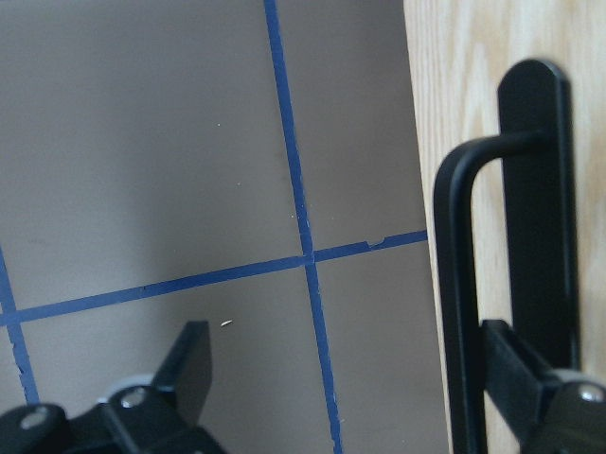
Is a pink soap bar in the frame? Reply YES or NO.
NO.
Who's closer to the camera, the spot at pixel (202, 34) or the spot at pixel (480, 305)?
spot at pixel (480, 305)
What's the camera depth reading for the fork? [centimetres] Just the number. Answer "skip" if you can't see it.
skip
